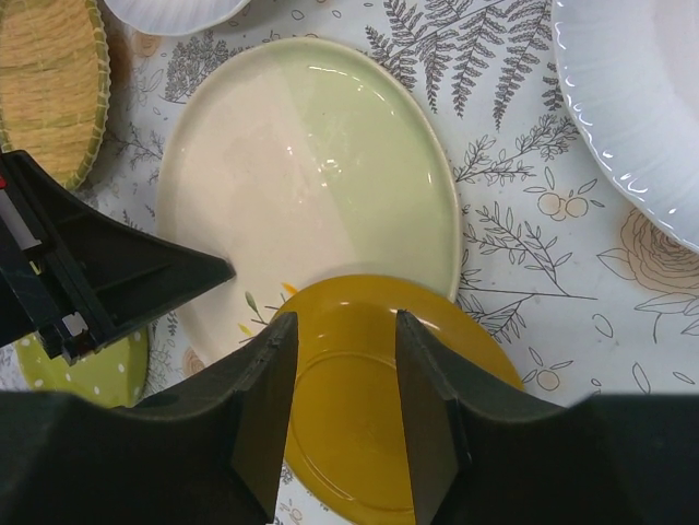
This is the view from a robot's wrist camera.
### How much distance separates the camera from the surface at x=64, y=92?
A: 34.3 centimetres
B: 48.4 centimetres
A

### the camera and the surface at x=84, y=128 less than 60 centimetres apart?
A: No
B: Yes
B

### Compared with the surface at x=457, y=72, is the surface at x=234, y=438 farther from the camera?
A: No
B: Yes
A

